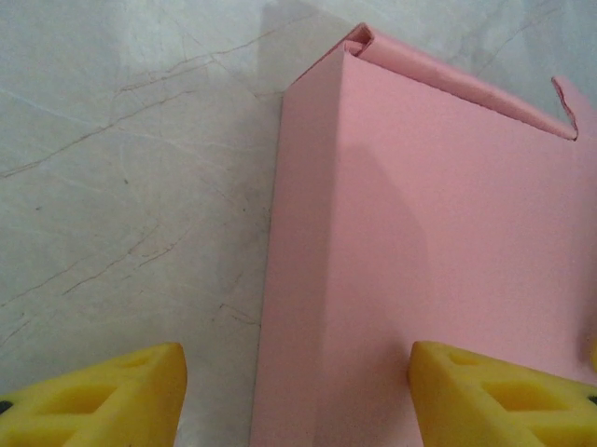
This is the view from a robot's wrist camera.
[INFO] paper box position in the image: [438, 233]
